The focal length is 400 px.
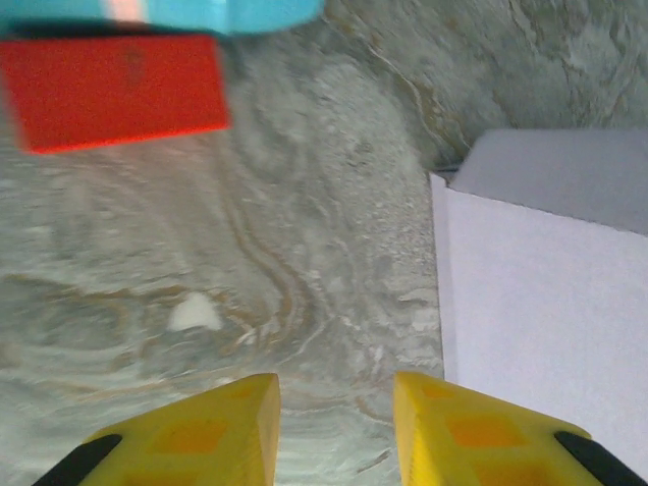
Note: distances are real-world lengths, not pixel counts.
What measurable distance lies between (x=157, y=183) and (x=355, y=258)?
0.325 feet

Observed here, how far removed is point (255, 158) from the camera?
172mm

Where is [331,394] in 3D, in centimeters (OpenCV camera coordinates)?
(0.4, 8.2, 21.6)

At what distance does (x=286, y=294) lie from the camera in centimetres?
19.1

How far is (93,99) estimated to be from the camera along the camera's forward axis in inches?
4.60

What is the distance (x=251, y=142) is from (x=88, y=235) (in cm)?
7.3

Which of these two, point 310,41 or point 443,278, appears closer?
point 310,41

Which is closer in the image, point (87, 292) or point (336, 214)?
point (87, 292)

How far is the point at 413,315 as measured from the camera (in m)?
0.231

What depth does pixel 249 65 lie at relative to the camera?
6.42 inches

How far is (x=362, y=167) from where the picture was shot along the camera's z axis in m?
0.196

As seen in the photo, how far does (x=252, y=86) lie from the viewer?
165 mm

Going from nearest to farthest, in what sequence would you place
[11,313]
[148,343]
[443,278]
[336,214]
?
[11,313], [148,343], [336,214], [443,278]

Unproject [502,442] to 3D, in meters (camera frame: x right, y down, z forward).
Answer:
(0.028, 0.031, 0.062)

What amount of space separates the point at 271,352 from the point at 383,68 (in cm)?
14.7

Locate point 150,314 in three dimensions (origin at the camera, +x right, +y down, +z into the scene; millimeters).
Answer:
(-72, 29, 165)

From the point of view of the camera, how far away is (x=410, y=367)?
238 mm

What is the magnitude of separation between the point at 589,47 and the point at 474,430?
11.29 inches

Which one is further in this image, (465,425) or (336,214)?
(336,214)

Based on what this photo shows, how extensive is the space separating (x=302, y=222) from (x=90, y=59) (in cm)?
10.2

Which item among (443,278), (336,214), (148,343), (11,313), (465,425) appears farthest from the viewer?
(443,278)

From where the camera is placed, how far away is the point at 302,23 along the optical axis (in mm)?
170

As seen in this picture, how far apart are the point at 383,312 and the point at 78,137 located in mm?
163
